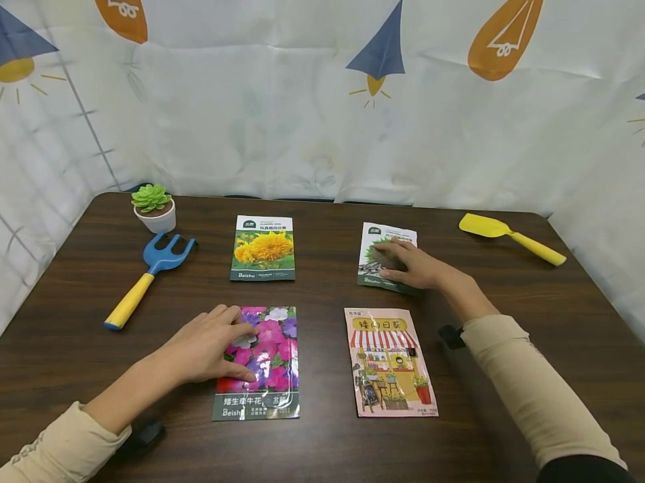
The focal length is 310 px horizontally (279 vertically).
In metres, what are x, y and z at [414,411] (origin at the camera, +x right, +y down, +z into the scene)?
(0.124, 0.256, 0.432)

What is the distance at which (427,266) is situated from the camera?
0.493m

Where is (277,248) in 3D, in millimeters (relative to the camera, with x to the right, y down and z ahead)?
(-87, 14, 591)

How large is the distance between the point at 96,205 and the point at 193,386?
454 millimetres

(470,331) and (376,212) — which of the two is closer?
(470,331)

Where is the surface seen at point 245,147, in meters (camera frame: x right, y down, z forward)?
(-0.151, -0.205, 0.600)

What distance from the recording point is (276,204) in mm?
678

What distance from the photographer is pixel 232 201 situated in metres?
0.678

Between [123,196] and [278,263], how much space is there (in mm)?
380

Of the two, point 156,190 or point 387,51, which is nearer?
point 387,51

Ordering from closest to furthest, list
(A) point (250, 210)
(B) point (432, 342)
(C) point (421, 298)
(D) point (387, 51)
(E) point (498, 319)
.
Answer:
1. (E) point (498, 319)
2. (D) point (387, 51)
3. (B) point (432, 342)
4. (C) point (421, 298)
5. (A) point (250, 210)

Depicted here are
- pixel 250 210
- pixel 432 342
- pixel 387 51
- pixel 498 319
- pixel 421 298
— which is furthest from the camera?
pixel 250 210

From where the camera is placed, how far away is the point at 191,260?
0.553 metres

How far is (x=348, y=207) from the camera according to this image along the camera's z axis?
0.703 m

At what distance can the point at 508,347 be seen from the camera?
1.255 ft

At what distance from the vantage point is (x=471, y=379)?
1.549ft

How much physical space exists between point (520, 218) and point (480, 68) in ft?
1.439

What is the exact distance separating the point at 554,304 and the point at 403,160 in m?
0.410

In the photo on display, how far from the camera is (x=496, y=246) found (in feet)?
2.275

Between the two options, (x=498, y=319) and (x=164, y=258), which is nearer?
(x=498, y=319)

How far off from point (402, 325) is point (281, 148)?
42.4cm

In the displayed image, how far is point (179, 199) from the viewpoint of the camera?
0.685 m

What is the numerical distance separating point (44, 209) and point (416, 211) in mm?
731
